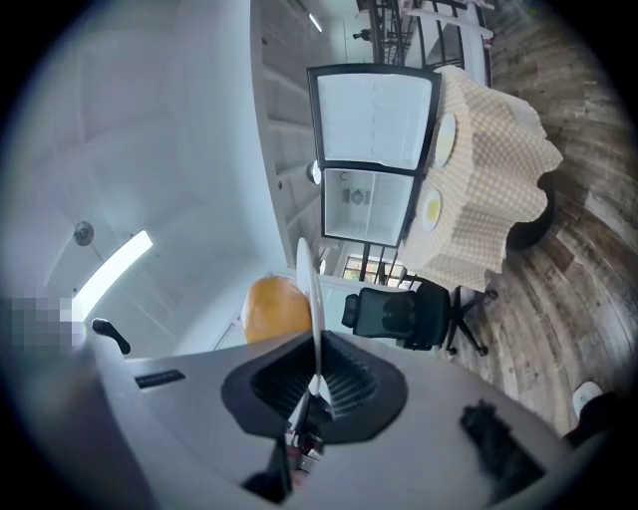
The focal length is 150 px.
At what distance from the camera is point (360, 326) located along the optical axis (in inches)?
51.89

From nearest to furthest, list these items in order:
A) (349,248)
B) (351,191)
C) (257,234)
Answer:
(351,191) → (257,234) → (349,248)

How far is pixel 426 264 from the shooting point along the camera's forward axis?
1.652 feet

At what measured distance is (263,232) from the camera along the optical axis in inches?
85.32

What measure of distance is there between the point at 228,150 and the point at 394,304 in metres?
2.582

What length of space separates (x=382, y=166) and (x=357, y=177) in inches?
11.99

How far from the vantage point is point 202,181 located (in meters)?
1.904

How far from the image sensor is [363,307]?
4.620 ft

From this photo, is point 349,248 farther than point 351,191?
Yes

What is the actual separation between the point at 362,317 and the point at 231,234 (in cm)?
246.2

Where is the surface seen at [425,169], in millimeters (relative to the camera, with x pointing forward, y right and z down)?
(536, 464, -374)

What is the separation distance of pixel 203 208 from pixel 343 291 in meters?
2.700

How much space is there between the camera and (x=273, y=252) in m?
2.359

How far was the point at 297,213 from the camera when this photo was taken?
4649 millimetres

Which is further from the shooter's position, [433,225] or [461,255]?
[433,225]

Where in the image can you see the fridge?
(375, 204)

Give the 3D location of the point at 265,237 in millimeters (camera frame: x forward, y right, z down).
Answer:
(2217, -833, -256)

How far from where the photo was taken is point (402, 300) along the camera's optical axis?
1.280 metres

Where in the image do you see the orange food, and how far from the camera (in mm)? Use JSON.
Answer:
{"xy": [275, 309], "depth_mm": 109}
